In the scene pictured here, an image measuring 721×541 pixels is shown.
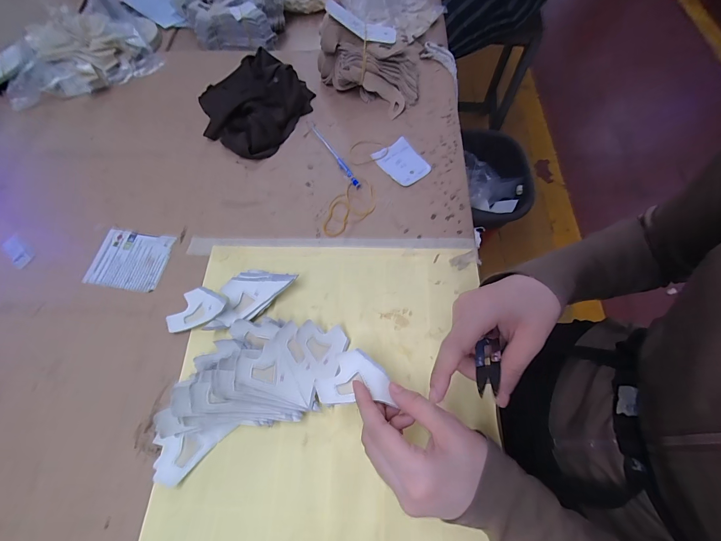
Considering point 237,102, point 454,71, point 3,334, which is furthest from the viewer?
point 454,71

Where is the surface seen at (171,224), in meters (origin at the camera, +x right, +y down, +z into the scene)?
(-0.234, -0.056, 0.397)

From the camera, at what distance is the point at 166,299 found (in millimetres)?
360

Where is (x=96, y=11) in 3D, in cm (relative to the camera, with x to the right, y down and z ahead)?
(-46.1, -45.1, 56.1)

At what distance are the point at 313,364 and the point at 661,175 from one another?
1.830m

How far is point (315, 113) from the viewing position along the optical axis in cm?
47.5

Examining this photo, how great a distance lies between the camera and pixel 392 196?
1.357 ft

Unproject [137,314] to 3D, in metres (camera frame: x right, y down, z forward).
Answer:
(-0.245, 0.048, 0.354)

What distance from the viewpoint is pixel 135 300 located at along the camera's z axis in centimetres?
36.1

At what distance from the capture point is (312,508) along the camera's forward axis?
0.930ft

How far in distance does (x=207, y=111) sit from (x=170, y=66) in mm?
155

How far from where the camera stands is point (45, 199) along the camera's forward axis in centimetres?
42.9

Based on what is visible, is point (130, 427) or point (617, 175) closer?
point (130, 427)

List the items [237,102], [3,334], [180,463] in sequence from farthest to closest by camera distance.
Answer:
[237,102] > [3,334] > [180,463]

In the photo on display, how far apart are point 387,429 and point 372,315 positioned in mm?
141

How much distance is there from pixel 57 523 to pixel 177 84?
0.548 meters

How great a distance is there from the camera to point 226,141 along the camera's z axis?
44.4 centimetres

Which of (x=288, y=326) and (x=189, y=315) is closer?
(x=288, y=326)

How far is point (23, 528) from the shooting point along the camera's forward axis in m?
0.274

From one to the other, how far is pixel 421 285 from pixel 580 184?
1566 mm

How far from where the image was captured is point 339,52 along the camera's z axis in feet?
1.467

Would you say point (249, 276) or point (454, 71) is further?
point (454, 71)

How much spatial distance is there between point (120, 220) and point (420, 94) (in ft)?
1.465
